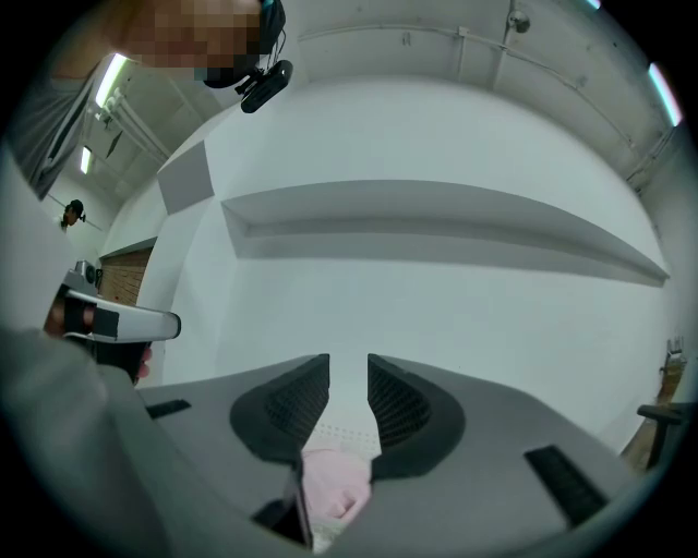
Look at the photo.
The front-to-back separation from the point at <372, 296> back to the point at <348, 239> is 6.6 cm.
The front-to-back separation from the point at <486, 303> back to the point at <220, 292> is 11.3 cm.
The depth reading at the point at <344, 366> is 38.8 cm.
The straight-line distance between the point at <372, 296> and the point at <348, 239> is 19.3 cm.
